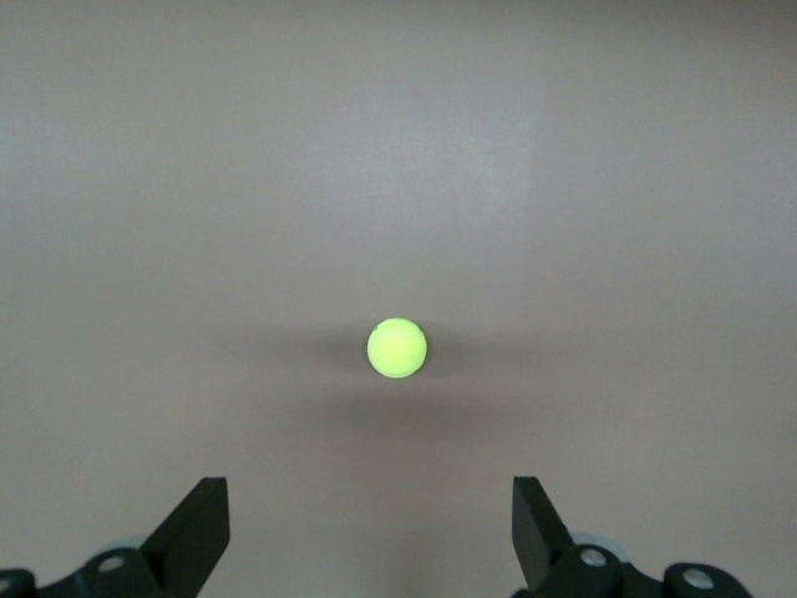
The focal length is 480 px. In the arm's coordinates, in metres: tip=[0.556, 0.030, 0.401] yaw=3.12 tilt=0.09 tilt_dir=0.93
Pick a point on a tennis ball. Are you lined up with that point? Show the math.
Tennis ball: pixel (396, 341)
Going straight down, the gripper lands at: (411, 302)
Error right in the image ≈ -0.011 m
Error up in the image ≈ -0.020 m
Image right, in the arm's axes = (cos(yaw), sin(yaw)) = (cos(3.12), sin(3.12)) = (-1.000, 0.022)
Image up, in the arm's axes = (-sin(yaw), cos(yaw)) = (-0.022, -1.000)
Move = error right * image right + error up * image up = -0.011 * (-1.000, 0.022) + (-0.020) * (-0.022, -1.000) = (0.011, 0.020) m
New position = tip + move = (0.556, 0.030) + (0.011, 0.020) = (0.567, 0.050) m
Length of the move = sqrt(0.011^2 + 0.020^2) = 0.023 m
Lined up (within 0.02 m)? 0.023 >= 0.02, so no
